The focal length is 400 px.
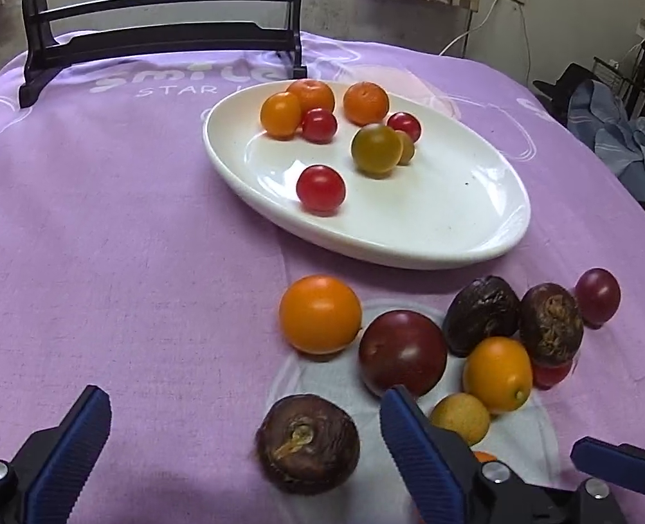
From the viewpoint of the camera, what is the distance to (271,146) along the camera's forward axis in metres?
0.31

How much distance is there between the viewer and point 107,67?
0.43m

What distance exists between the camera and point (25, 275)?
18.6cm

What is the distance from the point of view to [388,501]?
144 millimetres

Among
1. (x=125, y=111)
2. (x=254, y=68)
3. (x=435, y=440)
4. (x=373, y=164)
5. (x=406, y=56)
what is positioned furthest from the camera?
(x=406, y=56)

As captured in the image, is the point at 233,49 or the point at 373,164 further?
the point at 233,49

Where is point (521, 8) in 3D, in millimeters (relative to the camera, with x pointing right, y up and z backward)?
(723, 851, -1014)

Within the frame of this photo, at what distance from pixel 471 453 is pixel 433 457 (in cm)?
1.0

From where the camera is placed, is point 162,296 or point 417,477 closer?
point 417,477

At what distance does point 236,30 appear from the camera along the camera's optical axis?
0.44m

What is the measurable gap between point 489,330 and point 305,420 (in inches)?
4.12

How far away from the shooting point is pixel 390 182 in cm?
30.5

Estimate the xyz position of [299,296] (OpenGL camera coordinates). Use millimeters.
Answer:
(-10, -15, -177)

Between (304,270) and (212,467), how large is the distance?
0.397ft

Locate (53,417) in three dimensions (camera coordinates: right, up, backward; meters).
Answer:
(-0.118, -0.070, -0.137)

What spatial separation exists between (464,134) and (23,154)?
41.0cm

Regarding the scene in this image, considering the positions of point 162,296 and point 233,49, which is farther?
point 233,49

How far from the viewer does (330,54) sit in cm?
53.5

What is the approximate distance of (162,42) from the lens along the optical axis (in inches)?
16.83

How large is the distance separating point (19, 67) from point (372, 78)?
0.54m

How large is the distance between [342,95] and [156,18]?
2.823 feet

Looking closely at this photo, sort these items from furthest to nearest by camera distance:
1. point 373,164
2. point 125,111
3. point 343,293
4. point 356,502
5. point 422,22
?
point 422,22
point 125,111
point 373,164
point 343,293
point 356,502

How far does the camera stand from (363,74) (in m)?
0.48
